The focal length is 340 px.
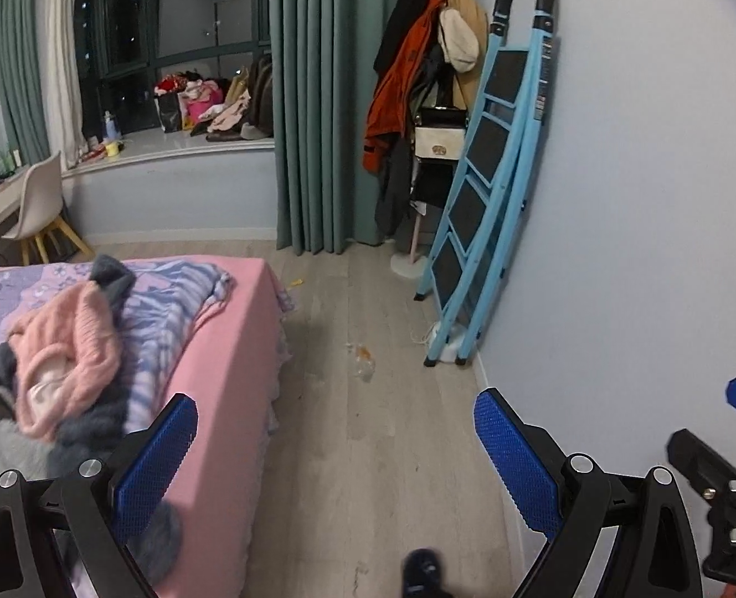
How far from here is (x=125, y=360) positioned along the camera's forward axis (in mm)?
600

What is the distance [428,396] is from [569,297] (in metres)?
0.672

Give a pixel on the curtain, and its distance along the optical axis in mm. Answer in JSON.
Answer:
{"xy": [316, 94], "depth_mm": 1315}

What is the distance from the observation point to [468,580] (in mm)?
718

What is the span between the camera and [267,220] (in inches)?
73.15

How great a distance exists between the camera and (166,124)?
184.4cm

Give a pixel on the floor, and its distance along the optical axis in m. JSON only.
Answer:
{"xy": [338, 471], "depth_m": 0.987}

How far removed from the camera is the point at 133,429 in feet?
1.580

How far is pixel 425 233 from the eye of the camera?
1.884m

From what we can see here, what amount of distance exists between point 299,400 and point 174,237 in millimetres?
1395

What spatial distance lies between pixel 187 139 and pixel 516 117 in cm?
178.1

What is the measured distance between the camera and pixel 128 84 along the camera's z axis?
175.5 cm

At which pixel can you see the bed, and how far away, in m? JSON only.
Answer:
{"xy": [233, 382], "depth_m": 0.703}

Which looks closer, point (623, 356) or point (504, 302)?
point (623, 356)

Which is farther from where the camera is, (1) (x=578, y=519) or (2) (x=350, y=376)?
(2) (x=350, y=376)

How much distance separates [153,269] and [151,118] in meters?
2.005

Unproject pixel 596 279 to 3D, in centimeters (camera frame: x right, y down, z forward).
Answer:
(50.1, -4.1, 62.8)

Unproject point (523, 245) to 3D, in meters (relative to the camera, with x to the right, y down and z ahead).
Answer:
(0.479, -0.162, 0.970)

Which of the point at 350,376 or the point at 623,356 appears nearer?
the point at 623,356

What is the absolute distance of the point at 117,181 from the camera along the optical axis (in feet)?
5.130

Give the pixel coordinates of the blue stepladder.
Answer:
(482, 183)
